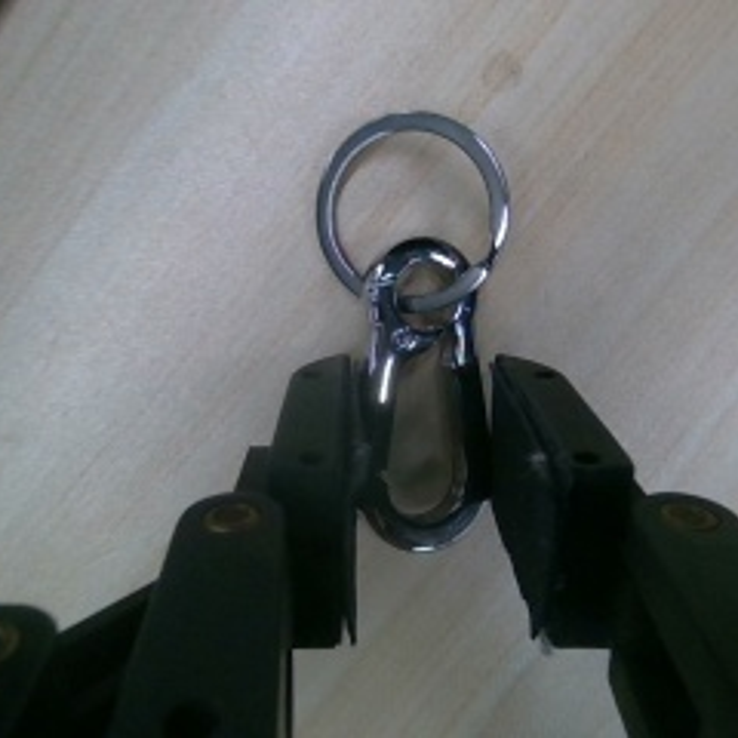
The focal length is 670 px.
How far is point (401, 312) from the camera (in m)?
0.090
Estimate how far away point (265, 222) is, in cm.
10.7
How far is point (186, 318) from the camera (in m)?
0.109
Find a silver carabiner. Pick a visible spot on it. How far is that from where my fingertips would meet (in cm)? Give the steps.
Where the fingertips would meet: at (416, 413), depth ≈ 11.4 cm
Silver carabiner: at (419, 521), depth ≈ 9.5 cm
Ahead = object depth − fingertip depth = 9.5 − 11.4 = -1.9 cm
Right of the fingertips ≈ -0.1 cm
Down from the fingertips ≈ 1.4 cm
Straight-line distance = √(ahead² + right² + down²) = √((-1.9)² + (-0.1)² + 1.4²) = 2.4 cm
